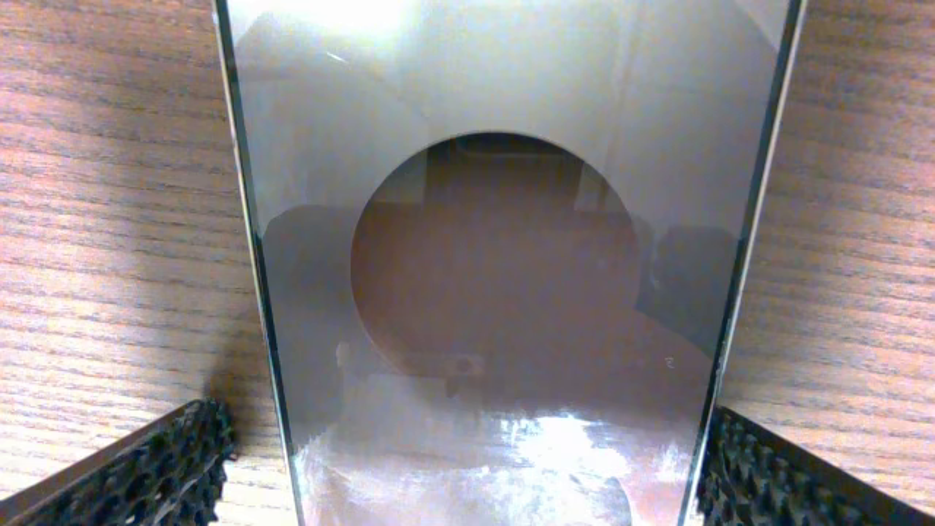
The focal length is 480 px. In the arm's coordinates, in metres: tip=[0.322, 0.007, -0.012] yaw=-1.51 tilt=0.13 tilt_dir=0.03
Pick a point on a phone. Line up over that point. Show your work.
Phone: pixel (504, 151)
Spot straight below the gripper: (466, 431)
Offset right in the picture ≈ 0.005 m
Offset up in the picture ≈ 0.056 m
Picture right, in the arm's axes = (cos(yaw), sin(yaw)) = (cos(-1.51), sin(-1.51)) = (0.061, -0.998)
Picture up, in the arm's axes = (-sin(yaw), cos(yaw)) = (0.998, 0.061)
Move = offset right * picture right + offset up * picture up = 0.005 * (0.061, -0.998) + 0.056 * (0.998, 0.061) = (0.056, -0.002) m
Goal = tip + move = (0.322, 0.007) + (0.056, -0.002) = (0.378, 0.005) m
Length of the move = sqrt(0.056^2 + (-0.002)^2) = 0.056 m
Lined up before the move (within 0.02 m)? 0.056 >= 0.02, so no
